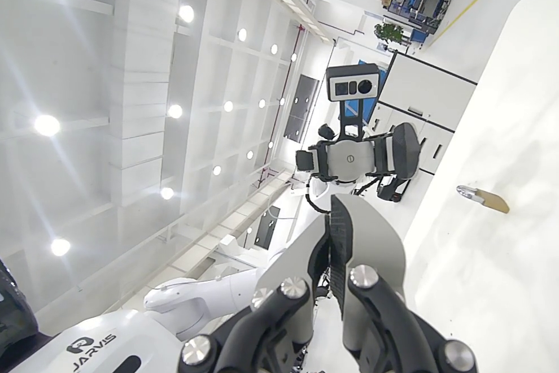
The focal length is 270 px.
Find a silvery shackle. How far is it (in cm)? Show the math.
Pixel: (467, 192)
Endpoints: (457, 187), (483, 198)
Span in the image = sqrt((483 - 457)^2 + (198 - 187)^2) = 28 px
Physical span: about 3.6 cm
Depth = focal length * physical span / span in the image = 270 * 3.6 / 28 = 34.7 cm
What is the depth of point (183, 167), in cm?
420.4
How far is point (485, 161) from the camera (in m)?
0.44
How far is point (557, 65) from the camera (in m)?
0.32
